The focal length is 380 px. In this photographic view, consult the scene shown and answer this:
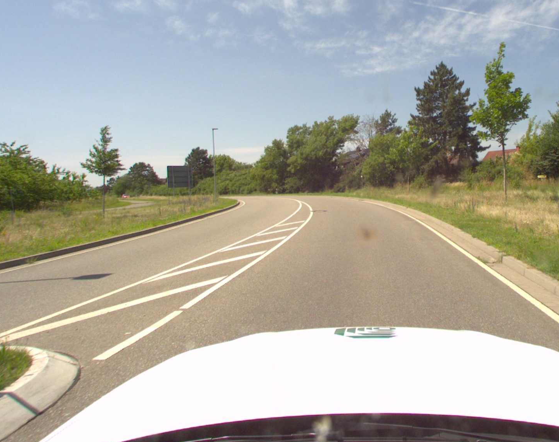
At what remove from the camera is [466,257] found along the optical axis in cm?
690

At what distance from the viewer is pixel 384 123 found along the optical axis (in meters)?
53.3

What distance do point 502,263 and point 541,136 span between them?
31.2 m

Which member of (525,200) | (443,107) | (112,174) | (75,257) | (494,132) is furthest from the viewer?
(443,107)

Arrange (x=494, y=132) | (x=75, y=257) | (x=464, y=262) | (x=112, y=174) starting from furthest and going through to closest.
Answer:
(x=112, y=174), (x=494, y=132), (x=75, y=257), (x=464, y=262)

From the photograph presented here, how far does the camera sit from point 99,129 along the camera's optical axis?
83.2 ft

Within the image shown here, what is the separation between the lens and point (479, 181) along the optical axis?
106 feet

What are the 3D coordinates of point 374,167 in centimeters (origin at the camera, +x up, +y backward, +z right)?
(622, -4346, 1145)

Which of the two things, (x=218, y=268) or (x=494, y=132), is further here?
(x=494, y=132)

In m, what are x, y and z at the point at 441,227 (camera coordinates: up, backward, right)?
(-0.23, -11.40, 5.26)

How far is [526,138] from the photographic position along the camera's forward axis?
107 ft

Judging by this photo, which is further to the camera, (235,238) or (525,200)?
(525,200)

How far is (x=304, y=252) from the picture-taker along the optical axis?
8408 mm

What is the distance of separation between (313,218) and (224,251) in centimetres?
695

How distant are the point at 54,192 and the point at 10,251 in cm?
3672

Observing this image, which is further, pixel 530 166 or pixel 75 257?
pixel 530 166

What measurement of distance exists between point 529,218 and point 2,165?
44901 millimetres

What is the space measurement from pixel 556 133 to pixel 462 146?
9.30 meters

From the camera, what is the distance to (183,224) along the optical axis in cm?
1784

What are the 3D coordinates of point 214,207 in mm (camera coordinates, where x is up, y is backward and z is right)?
(901, -26004, -3896)

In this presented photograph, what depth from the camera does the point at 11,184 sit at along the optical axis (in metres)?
40.4

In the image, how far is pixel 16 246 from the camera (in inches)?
485

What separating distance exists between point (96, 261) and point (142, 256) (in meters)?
0.93
